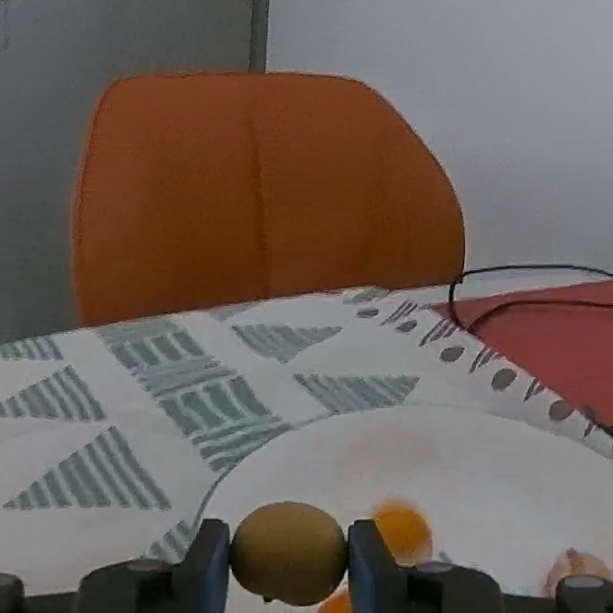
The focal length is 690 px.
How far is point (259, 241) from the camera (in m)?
0.787
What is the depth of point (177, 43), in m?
1.532
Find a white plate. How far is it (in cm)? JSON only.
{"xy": [507, 496], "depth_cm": 30.9}
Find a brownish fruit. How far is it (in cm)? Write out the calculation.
Pixel: (290, 555)
Edges: (278, 599), (301, 503)
Apparent size = sqrt((301 - 278)**2 + (599 - 503)**2) = 99 px
Actual size ~ 2.0 cm
Depth = focal length * actual size / apparent size = 690 * 2.0 / 99 = 13.9 cm
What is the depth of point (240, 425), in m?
0.375
